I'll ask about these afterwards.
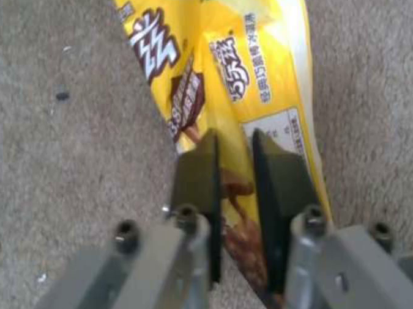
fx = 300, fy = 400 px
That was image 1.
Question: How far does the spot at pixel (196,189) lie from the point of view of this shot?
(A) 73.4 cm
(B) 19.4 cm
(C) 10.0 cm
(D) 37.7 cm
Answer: C

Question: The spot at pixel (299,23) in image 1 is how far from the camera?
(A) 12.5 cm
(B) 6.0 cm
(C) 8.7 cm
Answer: A

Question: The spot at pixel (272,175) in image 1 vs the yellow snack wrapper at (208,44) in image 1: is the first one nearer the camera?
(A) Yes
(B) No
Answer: A

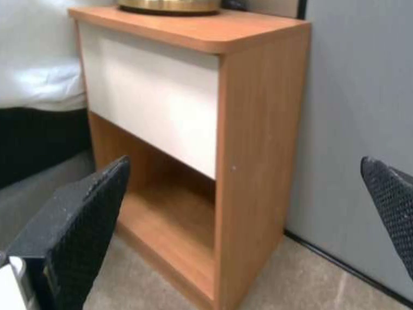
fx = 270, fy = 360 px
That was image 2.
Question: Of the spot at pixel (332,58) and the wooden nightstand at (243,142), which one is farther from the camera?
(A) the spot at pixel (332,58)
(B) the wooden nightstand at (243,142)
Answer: A

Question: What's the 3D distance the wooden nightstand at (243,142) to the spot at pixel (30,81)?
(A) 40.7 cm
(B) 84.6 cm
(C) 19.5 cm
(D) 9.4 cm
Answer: A

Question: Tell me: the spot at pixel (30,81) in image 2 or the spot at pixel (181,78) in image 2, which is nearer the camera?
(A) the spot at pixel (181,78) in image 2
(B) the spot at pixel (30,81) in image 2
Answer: A

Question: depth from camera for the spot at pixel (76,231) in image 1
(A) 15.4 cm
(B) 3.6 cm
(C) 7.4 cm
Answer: A

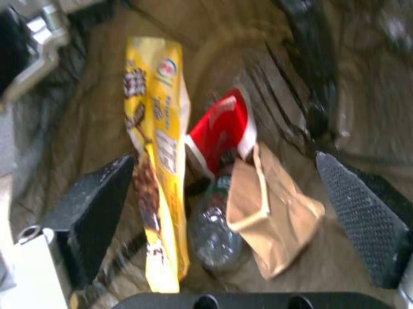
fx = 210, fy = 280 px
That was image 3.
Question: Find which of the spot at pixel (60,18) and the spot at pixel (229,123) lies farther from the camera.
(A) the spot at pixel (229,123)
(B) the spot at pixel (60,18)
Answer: A

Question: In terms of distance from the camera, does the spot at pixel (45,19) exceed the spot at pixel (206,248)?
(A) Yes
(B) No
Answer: B

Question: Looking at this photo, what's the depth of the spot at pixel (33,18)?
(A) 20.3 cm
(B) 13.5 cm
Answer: B

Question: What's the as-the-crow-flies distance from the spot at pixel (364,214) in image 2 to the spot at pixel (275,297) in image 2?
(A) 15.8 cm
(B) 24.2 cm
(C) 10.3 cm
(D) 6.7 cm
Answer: B

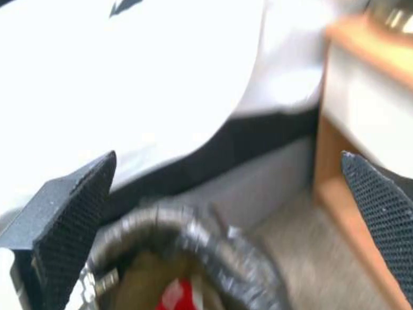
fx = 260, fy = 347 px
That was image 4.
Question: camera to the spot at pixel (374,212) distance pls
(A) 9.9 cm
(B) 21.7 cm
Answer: A

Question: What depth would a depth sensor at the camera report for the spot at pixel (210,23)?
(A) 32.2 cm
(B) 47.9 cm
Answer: B

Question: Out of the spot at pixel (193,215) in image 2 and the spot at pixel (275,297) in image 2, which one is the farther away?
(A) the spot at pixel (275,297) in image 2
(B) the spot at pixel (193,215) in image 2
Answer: B

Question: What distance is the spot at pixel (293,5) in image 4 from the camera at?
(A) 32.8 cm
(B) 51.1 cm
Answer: B

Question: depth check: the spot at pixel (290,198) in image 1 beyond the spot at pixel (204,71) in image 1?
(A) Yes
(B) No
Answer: B

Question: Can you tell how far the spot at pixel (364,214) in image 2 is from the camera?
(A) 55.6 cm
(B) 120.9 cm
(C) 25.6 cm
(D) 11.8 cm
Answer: A

